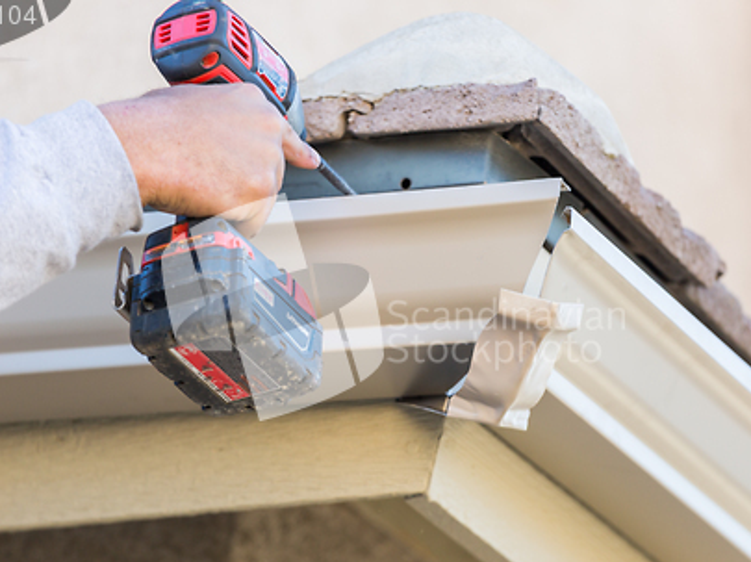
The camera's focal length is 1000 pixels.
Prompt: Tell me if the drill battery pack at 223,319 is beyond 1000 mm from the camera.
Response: No.

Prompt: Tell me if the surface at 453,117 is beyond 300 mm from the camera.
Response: Yes.

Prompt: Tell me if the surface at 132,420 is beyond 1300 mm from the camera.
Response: No.

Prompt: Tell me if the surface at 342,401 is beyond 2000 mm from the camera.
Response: No.

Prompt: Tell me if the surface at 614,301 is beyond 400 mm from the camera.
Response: Yes.

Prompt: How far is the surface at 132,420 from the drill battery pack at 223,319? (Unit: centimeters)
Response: Approx. 25.0 cm.

